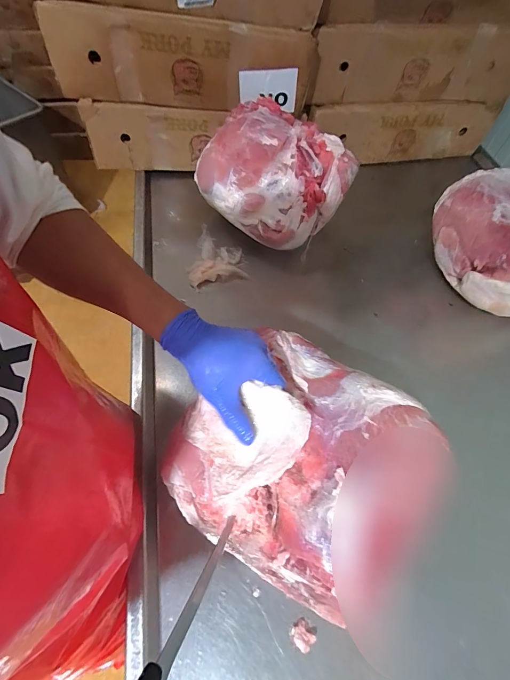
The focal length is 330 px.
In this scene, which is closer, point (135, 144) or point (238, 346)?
point (238, 346)

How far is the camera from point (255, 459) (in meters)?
0.36

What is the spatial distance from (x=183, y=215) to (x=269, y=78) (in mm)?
421

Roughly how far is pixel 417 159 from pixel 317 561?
1.17m

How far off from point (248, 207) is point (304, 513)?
0.61 meters

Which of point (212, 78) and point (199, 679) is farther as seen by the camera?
point (212, 78)

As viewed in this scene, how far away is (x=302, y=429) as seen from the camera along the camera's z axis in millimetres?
359

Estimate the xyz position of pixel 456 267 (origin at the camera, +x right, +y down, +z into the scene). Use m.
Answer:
(0.424, -0.153, 0.698)

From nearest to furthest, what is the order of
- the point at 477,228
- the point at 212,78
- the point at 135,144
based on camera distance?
the point at 477,228 → the point at 212,78 → the point at 135,144

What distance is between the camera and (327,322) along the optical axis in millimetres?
742

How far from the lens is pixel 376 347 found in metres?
0.72

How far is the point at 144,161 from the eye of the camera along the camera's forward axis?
3.049ft

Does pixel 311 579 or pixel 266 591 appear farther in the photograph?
pixel 266 591

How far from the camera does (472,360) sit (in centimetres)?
70.6

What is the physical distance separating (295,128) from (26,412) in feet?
2.54

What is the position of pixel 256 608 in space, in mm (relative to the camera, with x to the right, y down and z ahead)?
(2, 381, 472)

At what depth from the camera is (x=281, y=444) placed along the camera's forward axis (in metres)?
0.35

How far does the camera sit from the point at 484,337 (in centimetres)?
72.1

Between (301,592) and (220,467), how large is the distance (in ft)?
0.58

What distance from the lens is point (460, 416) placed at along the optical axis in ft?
2.10

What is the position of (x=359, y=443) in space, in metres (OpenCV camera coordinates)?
(0.122, 0.121, 0.388)

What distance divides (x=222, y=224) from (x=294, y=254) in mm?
287

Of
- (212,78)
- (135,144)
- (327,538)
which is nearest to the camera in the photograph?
(327,538)
